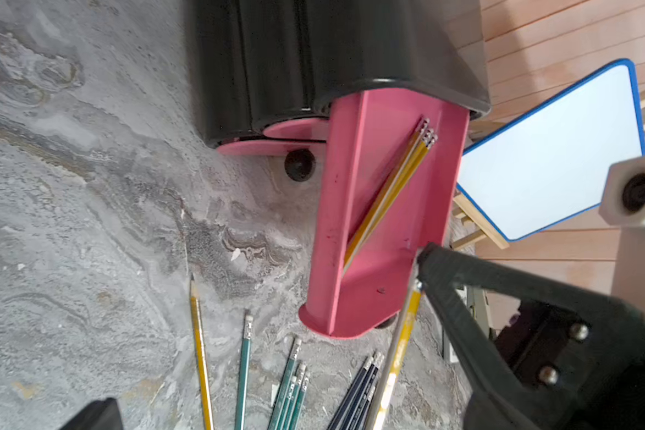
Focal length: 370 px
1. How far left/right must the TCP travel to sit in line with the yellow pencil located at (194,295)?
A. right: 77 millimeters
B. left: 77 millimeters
B
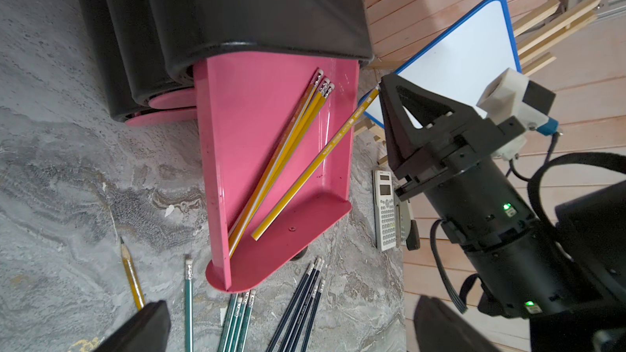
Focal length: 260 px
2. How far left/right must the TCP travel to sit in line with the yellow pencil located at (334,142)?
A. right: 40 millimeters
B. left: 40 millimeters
A
